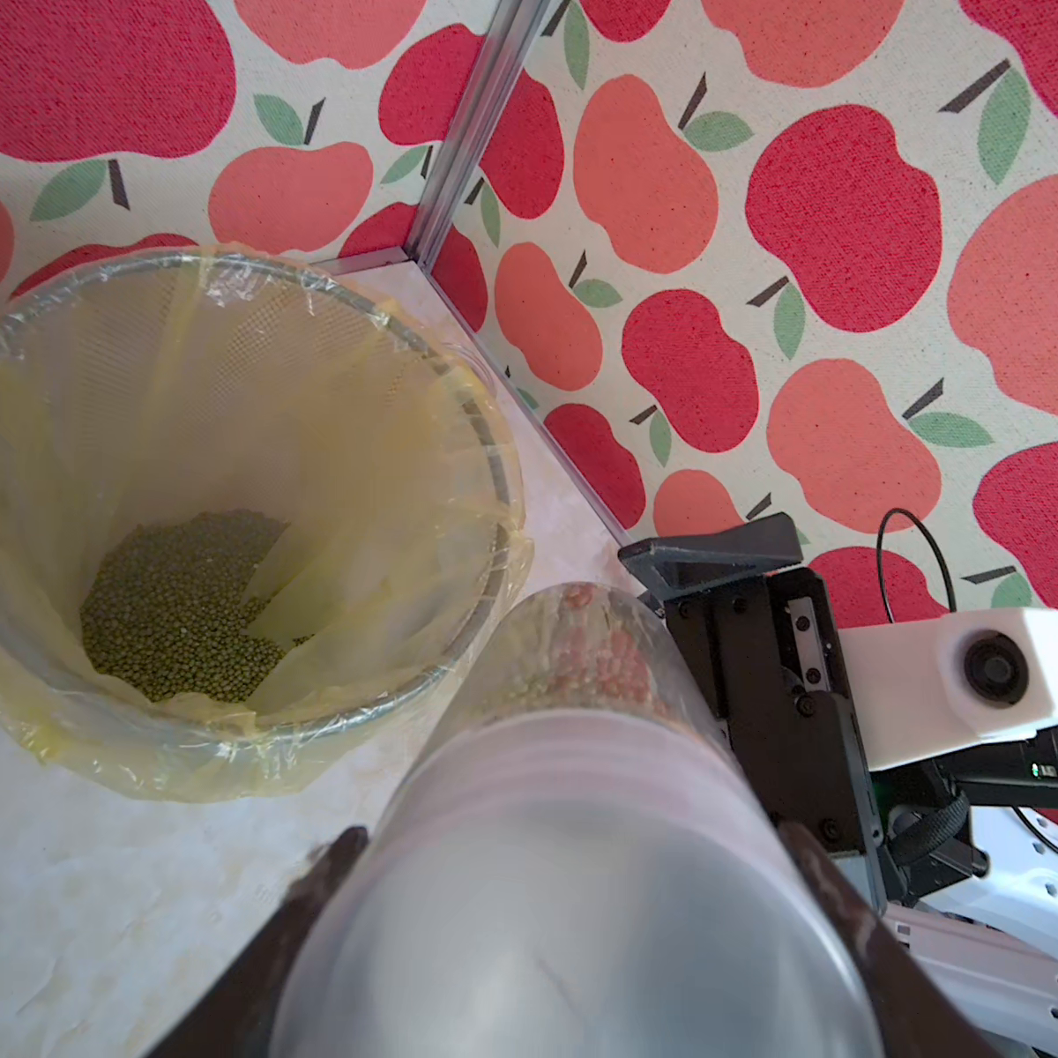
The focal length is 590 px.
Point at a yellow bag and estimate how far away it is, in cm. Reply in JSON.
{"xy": [179, 383], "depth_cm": 33.2}
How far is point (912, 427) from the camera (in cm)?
56.7
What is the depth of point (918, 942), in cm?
30.0
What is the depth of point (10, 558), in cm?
20.8
